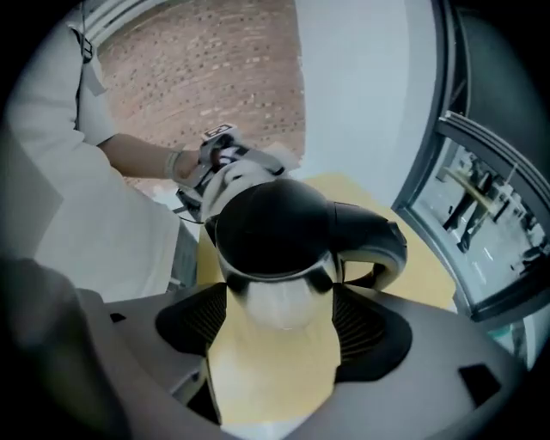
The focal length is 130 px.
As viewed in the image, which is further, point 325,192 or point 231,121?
point 231,121

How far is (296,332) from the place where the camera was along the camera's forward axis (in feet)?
0.66

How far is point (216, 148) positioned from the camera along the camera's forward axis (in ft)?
0.59

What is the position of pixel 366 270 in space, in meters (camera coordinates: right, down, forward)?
(0.199, 0.109, 0.240)

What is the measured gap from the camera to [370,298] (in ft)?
0.17

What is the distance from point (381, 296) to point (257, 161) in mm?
187

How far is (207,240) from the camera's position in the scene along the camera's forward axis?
373 mm

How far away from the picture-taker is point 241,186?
0.17 m

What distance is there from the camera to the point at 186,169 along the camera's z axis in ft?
0.62

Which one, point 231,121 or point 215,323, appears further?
point 231,121

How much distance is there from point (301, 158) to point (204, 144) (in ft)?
5.55

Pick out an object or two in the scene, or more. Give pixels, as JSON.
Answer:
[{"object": "kettle", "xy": [275, 231]}]

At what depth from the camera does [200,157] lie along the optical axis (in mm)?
175

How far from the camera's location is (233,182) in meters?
0.17

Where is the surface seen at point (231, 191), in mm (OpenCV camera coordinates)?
(-58, -39, 166)

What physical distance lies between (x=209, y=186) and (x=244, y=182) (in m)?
0.05

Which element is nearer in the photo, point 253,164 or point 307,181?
point 253,164
